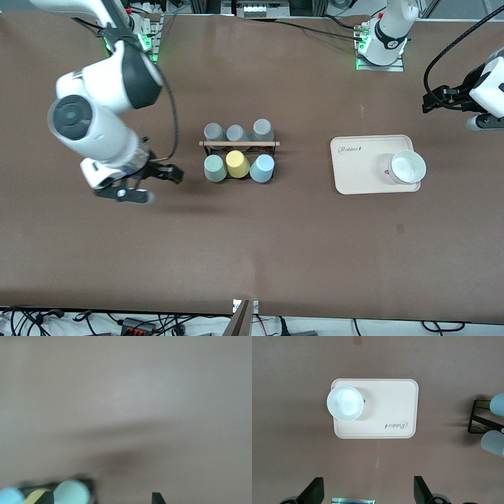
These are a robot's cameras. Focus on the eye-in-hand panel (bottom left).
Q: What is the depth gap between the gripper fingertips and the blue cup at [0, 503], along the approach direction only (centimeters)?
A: About 18.2 centimeters, forward only.
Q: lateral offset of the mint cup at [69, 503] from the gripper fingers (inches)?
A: 3.0 inches to the left.
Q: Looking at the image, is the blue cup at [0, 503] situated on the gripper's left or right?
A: left
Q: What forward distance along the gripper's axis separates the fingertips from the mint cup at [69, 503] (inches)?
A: I'd say 5.7 inches.
